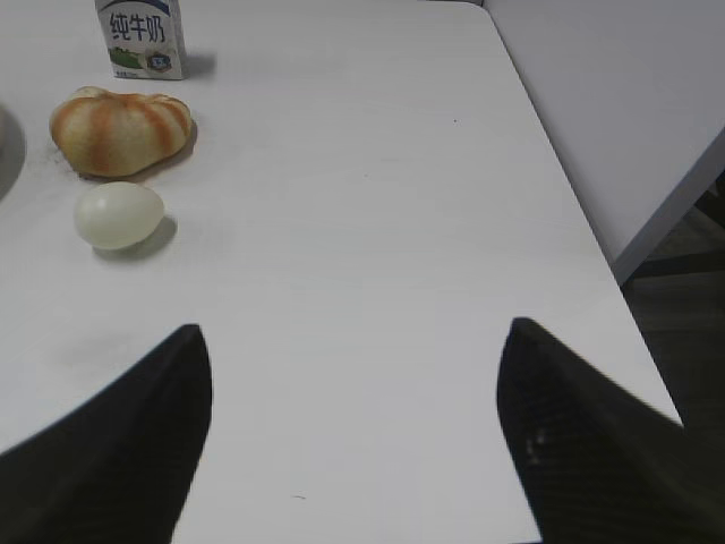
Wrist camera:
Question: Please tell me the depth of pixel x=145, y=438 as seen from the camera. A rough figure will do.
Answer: 87 millimetres

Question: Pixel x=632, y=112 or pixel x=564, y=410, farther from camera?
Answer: pixel x=632, y=112

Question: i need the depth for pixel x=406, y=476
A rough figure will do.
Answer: 324 millimetres

